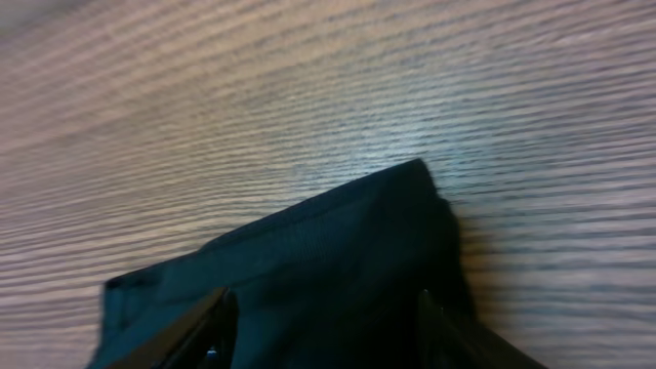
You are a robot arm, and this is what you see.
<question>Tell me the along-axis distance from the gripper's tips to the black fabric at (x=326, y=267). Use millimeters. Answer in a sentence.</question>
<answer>In the gripper's forward direction, the gap from the tips to the black fabric at (x=326, y=267) measures 26 millimeters.</answer>
